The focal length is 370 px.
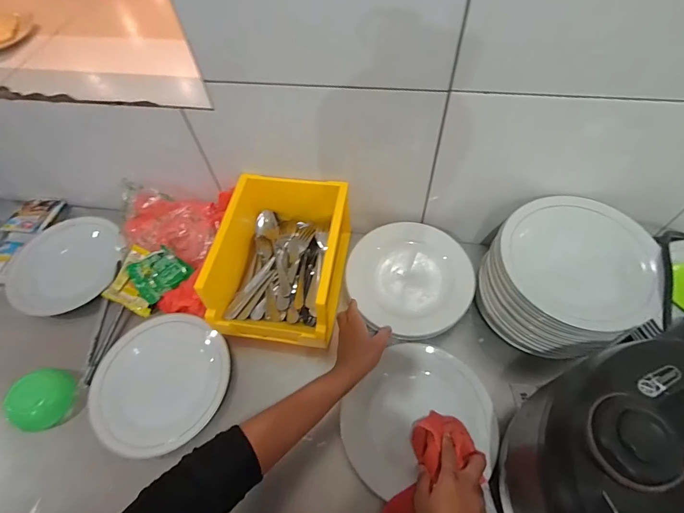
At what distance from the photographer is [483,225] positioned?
0.699m

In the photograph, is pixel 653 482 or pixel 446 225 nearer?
pixel 653 482

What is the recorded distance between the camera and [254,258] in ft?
2.270

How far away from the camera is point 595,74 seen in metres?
0.469

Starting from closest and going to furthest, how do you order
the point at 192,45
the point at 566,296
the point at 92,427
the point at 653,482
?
the point at 653,482 → the point at 192,45 → the point at 566,296 → the point at 92,427

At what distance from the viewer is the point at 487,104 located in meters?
0.515

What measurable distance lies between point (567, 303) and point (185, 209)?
0.682 metres

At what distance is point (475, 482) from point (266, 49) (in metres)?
0.615

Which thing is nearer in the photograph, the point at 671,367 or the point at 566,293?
the point at 671,367

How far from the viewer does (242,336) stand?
62.0 cm

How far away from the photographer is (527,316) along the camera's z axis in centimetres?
55.0

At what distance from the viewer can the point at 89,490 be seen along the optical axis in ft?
1.812

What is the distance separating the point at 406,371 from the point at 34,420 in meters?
0.608

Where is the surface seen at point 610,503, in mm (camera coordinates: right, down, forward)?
(214, 197, 294)

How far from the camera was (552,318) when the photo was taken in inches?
20.81

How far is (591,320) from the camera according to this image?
51.4 centimetres

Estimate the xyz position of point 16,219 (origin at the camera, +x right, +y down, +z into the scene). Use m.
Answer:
(-0.704, -0.079, 0.798)

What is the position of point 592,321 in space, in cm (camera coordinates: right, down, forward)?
(34.8, 9.0, 51.2)

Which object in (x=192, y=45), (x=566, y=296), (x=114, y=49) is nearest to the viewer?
(x=192, y=45)

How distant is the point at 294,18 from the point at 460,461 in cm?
60.4

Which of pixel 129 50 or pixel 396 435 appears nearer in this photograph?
pixel 396 435

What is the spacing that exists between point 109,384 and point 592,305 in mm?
760

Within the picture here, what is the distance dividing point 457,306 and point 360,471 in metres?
0.303
